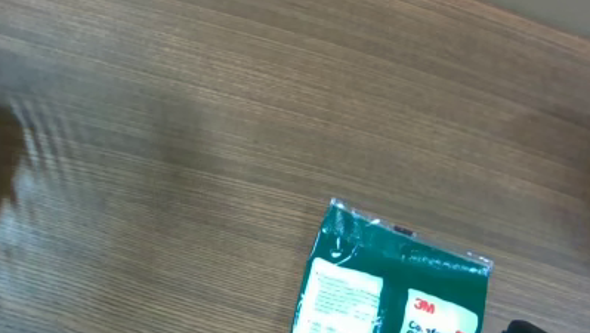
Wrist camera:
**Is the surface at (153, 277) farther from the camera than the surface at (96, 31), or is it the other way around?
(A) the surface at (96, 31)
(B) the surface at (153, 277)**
(A)

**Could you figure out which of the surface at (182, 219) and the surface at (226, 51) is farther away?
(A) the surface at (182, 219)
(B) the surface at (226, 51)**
(B)

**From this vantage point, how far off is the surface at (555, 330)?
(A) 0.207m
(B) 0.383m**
(B)

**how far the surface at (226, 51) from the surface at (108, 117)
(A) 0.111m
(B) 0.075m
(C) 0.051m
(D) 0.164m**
(A)

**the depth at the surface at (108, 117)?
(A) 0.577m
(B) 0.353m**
(B)

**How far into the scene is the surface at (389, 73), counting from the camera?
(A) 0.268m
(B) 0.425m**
(B)

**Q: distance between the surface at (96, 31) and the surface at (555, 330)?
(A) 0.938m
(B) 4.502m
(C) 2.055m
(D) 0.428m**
(D)

